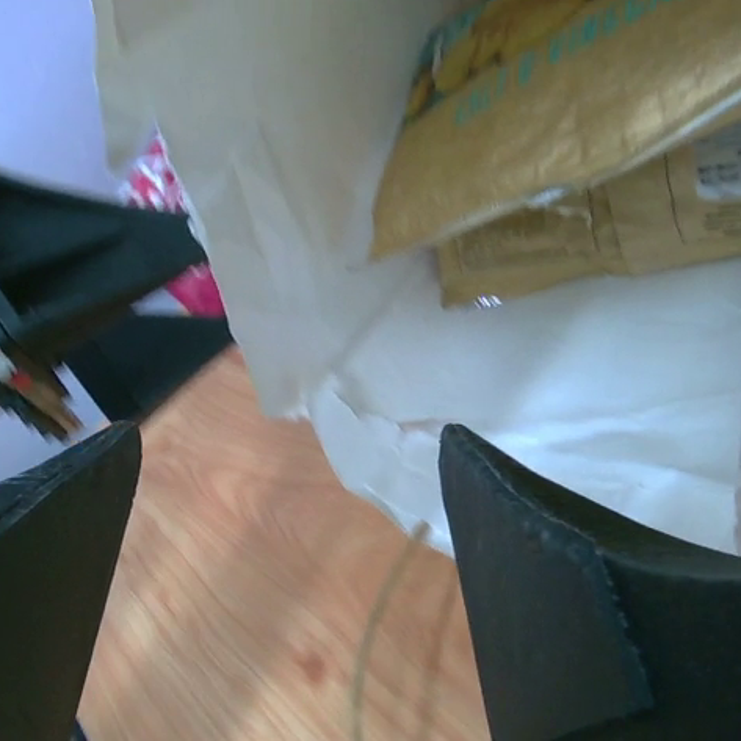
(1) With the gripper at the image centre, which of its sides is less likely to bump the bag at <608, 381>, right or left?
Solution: Left.
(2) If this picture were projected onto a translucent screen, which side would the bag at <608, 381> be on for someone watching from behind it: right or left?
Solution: Left.
